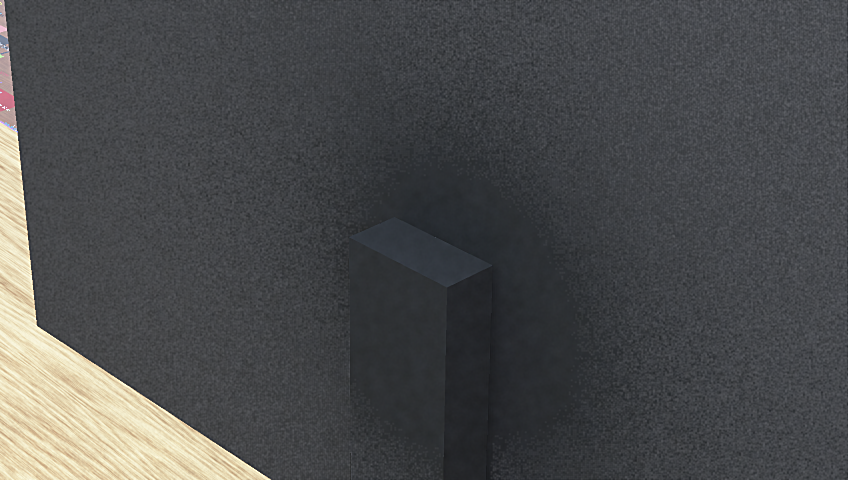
Along the viewing direction, how far away is pixel (519, 409)? 752 mm
If I'm looking through this camera, how far away is pixel (440, 314)? 725 mm
Would you say pixel (601, 384) or pixel (208, 98) is farther from the camera? Pixel (208, 98)
How far is pixel (799, 146) from me, looking through this camera? 606 mm
For this image, determine the depth of pixel (613, 306). 693 mm
What's the z-distance of pixel (245, 395) from the camera? 896 mm
